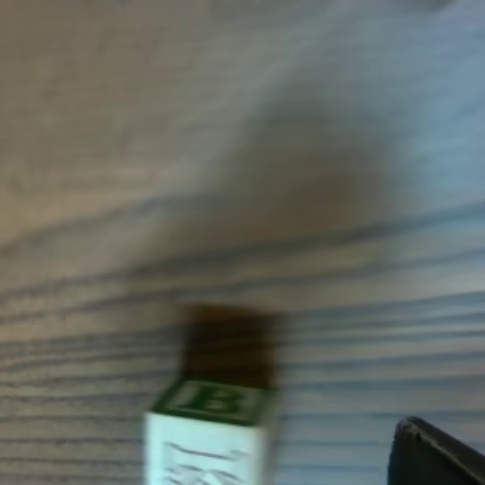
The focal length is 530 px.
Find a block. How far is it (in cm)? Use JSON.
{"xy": [211, 417], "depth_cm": 13.5}
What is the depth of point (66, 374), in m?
0.180
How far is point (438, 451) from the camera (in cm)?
7.9
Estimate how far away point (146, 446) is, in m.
0.173
